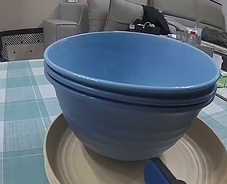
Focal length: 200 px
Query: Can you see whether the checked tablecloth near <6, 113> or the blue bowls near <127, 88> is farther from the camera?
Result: The checked tablecloth
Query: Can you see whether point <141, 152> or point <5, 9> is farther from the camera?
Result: Point <5, 9>
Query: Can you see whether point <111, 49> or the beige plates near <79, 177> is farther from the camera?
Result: Point <111, 49>
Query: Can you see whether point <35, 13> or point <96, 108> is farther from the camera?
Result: Point <35, 13>
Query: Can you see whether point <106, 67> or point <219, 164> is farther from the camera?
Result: Point <106, 67>
